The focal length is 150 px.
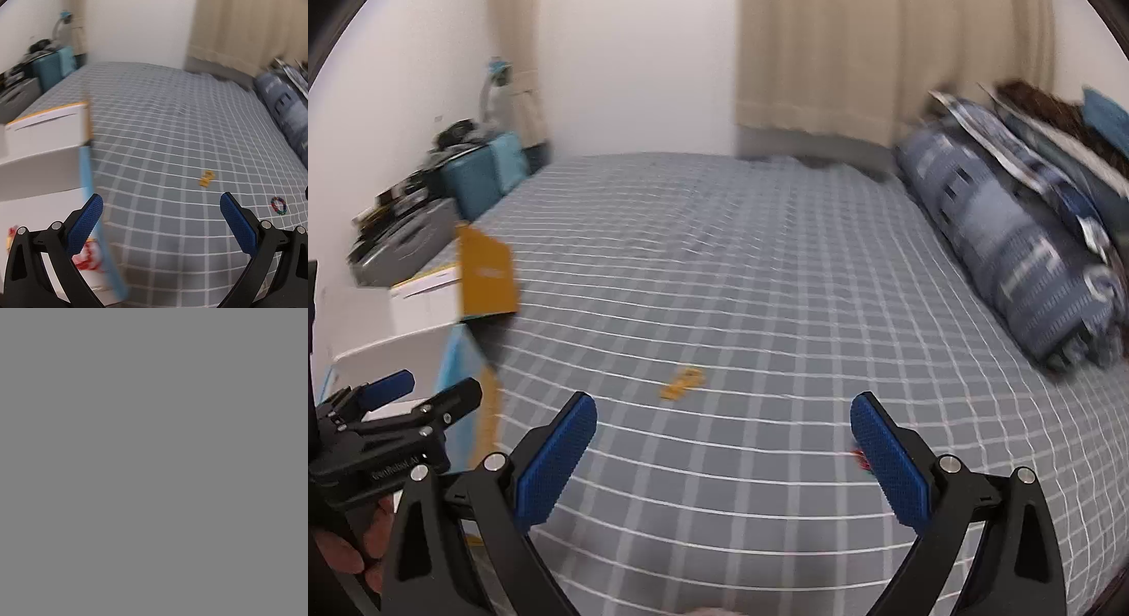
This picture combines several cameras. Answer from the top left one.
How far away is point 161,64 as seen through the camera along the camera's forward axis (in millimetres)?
976

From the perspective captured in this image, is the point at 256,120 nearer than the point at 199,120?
No

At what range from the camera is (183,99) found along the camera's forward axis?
701 millimetres

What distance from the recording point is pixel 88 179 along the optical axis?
0.181 meters

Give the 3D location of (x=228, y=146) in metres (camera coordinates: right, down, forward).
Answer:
(0.261, -0.026, 0.464)

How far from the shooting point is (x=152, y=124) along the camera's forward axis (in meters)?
0.511

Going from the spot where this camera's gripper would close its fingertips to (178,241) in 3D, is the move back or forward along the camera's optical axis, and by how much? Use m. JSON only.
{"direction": "forward", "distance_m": 0.103}

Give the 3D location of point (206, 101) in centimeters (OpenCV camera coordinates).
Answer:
(28.4, -29.1, 72.3)

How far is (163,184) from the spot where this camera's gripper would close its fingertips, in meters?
0.199

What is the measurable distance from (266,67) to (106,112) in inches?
45.26

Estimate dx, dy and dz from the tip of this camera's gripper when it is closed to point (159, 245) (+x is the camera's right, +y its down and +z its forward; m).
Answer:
(0.002, 0.129, 0.097)

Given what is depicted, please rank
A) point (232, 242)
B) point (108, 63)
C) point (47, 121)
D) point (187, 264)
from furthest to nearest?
1. point (108, 63)
2. point (47, 121)
3. point (232, 242)
4. point (187, 264)

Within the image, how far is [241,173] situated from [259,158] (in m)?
0.146

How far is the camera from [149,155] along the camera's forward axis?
39.1 cm

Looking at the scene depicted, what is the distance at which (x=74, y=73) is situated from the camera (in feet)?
2.831

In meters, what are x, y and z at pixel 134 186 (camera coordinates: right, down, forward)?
(-0.044, 0.072, 0.314)

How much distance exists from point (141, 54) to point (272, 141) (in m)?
1.061

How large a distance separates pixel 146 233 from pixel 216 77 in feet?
3.630

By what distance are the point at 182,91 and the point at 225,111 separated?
26.7 cm

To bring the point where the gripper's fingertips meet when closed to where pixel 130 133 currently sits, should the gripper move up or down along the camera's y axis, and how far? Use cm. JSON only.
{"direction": "up", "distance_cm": 10.0}

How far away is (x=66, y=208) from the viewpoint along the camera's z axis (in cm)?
25.0

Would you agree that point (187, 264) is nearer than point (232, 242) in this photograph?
Yes

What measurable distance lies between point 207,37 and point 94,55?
2.987 feet

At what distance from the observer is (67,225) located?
0.218 feet

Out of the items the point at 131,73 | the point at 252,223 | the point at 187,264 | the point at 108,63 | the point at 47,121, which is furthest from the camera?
the point at 108,63

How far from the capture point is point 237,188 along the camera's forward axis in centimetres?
33.0

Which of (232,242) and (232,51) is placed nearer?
(232,242)
